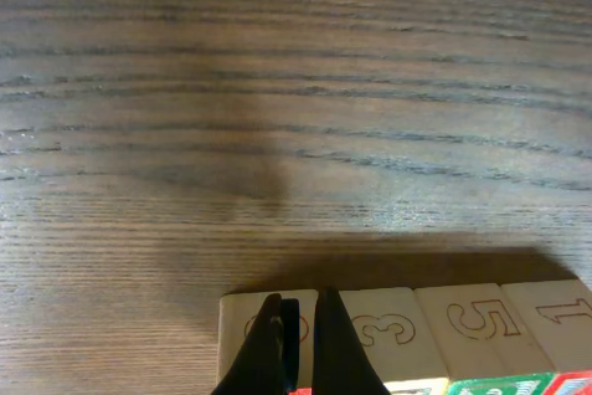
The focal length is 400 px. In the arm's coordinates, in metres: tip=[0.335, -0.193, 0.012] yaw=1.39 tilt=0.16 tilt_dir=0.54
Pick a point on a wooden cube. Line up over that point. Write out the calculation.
Wooden cube: at (391, 326)
Where the gripper would land: (279, 250)
Offset right in the picture ≈ 0.032 m
Offset up in the picture ≈ -0.019 m
Picture right, in the arm's axes = (cos(yaw), sin(yaw)) = (cos(1.39), sin(1.39)) = (0.180, 0.984)
Picture up, in the arm's axes = (-sin(yaw), cos(yaw)) = (-0.984, 0.180)
Move = offset right × picture right + offset up × picture up = 0.032 × (0.180, 0.984) + (-0.019) × (-0.984, 0.180) = (0.024, 0.028) m
Goal = tip + move = (0.335, -0.193) + (0.024, 0.028) = (0.359, -0.165) m
Distance to move = √(0.024² + 0.028²) = 0.037 m
Lined up to begin with (within 0.02 m)? 0.037 ≥ 0.02, so no
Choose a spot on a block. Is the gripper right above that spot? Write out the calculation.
Block: at (498, 364)
Where the gripper would land: (279, 250)
Offset right in the picture ≈ 0.058 m
Offset up in the picture ≈ -0.022 m
Picture right, in the arm's axes = (cos(yaw), sin(yaw)) = (cos(1.39), sin(1.39)) = (0.180, 0.984)
Picture up, in the arm's axes = (-sin(yaw), cos(yaw)) = (-0.984, 0.180)
Move = offset right × picture right + offset up × picture up = 0.058 × (0.180, 0.984) + (-0.022) × (-0.984, 0.180) = (0.032, 0.053) m
Goal = tip + move = (0.335, -0.193) + (0.032, 0.053) = (0.367, -0.140) m
Distance to move = √(0.032² + 0.053²) = 0.062 m
Lined up (within 0.02 m)? 0.062 ≥ 0.02, so no
